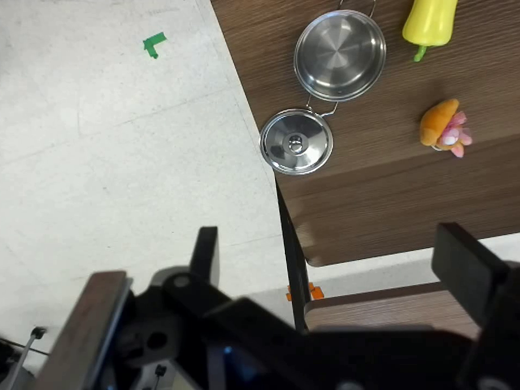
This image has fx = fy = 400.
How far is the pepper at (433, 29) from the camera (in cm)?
42.6
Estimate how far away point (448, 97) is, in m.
0.490
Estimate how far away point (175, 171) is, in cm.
147.9
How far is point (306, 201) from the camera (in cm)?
61.0
